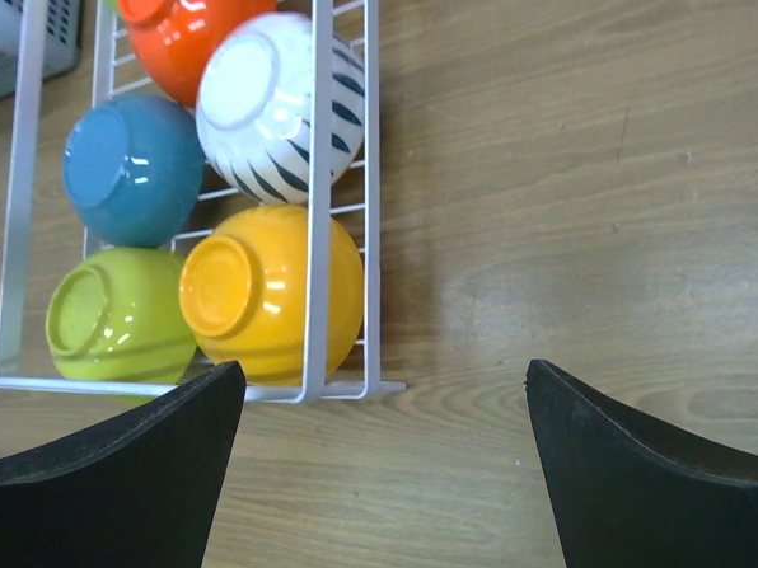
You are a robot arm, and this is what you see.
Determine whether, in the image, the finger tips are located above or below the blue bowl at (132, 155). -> below
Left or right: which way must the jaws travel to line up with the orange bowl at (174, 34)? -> left
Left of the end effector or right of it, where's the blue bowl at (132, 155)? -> left
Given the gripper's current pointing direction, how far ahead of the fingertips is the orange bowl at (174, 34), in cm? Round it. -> 25
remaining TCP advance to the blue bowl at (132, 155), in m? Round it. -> 0.20
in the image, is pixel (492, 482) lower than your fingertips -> yes
